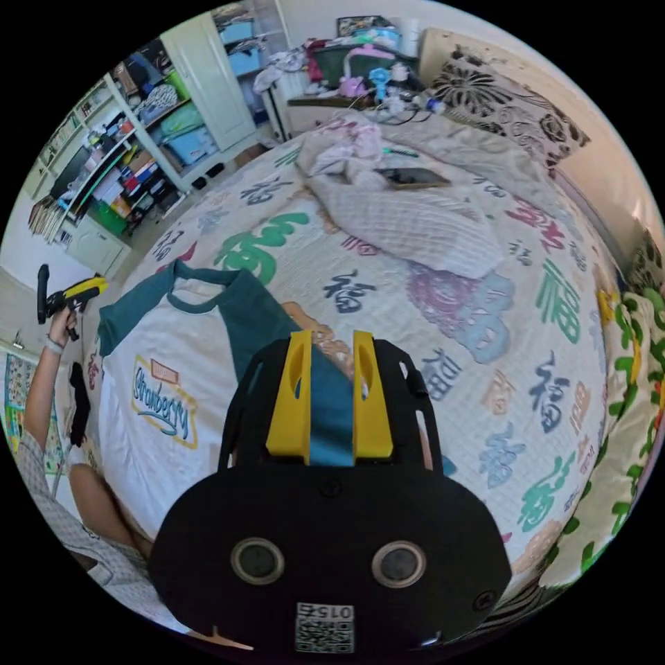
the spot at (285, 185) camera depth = 36.4 centimeters
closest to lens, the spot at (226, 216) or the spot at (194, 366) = The spot at (194, 366)
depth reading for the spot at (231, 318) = 27.9 centimeters
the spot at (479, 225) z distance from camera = 21.1 centimeters
